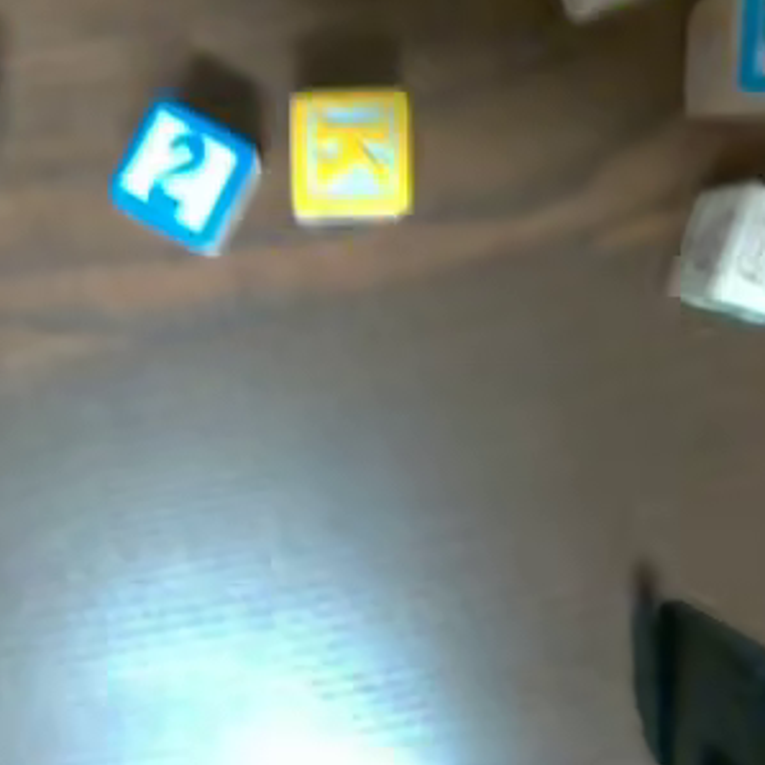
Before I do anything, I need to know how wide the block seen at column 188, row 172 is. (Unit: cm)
3.4 centimeters

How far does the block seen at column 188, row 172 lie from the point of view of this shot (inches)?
8.7 inches

